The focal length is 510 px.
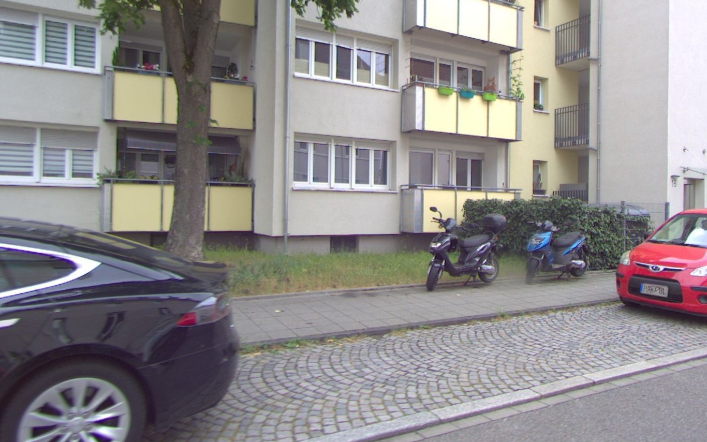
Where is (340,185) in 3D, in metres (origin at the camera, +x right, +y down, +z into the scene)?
(-0.33, -0.92, 13.66)

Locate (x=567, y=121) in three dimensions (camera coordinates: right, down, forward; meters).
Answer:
(7.65, -3.41, 17.68)

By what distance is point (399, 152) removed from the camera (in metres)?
14.5

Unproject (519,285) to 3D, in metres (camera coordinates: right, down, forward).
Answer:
(2.80, 1.05, 8.47)

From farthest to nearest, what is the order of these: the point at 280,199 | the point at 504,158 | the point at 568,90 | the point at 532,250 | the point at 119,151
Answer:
the point at 568,90
the point at 504,158
the point at 119,151
the point at 280,199
the point at 532,250

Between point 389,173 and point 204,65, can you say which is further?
point 389,173

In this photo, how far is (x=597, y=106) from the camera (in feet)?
50.9

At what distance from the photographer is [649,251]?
23.3ft

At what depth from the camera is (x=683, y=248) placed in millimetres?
6783

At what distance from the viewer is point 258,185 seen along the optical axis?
44.8 ft

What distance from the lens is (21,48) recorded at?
1284 cm

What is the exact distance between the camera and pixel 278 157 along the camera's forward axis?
42.2ft

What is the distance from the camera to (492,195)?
42.0ft

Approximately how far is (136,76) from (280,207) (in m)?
4.84

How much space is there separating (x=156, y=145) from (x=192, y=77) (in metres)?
7.75

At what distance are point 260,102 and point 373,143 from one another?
3.32 m

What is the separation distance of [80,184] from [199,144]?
6087mm

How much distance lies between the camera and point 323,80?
1332cm

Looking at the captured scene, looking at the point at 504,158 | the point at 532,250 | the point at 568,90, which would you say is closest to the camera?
the point at 532,250

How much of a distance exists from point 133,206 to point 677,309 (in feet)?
39.3

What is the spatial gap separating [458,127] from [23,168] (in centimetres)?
1132

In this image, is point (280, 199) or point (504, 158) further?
point (504, 158)

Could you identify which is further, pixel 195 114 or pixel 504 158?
pixel 504 158
